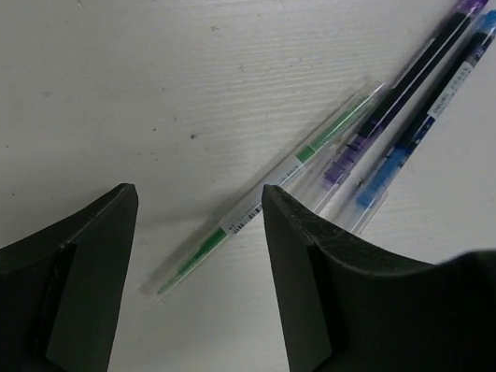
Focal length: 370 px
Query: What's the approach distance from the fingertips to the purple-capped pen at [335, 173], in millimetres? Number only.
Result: 21
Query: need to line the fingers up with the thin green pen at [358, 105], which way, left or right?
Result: right
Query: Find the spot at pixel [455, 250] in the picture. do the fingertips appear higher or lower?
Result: higher
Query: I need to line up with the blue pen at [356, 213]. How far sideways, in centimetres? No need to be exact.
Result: 8 to the right
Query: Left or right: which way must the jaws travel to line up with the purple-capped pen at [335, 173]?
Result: right
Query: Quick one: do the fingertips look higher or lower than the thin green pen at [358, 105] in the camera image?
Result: lower
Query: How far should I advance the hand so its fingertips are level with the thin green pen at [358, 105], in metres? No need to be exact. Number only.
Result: 0.04
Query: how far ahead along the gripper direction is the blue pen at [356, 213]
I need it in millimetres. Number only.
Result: 9
